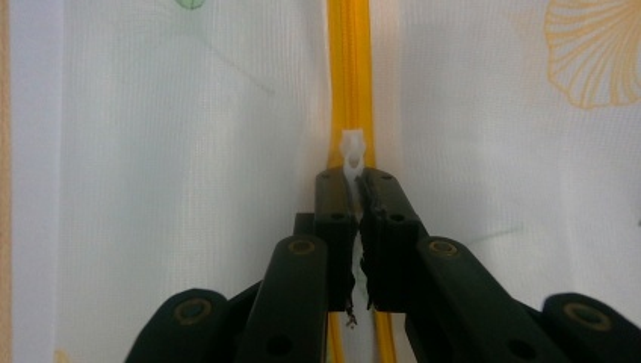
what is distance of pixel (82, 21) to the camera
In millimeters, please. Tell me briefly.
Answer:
From the viewpoint of this photo, pixel (82, 21) is 112 mm away.
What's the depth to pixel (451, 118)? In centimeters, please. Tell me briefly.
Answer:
Pixel (451, 118) sits 11.5 cm from the camera.
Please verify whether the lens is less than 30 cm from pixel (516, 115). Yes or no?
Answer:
Yes.
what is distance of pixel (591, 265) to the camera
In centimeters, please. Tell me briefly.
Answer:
The depth of pixel (591, 265) is 14.4 cm.
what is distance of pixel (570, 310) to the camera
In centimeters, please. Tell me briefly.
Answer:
Pixel (570, 310) appears at a camera distance of 5.6 cm.
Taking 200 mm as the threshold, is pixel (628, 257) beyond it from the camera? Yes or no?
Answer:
No.
